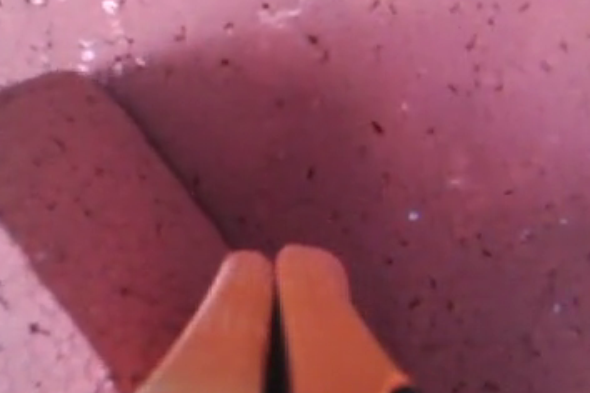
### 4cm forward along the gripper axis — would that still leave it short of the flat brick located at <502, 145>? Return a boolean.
False

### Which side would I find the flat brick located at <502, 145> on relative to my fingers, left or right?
Right.

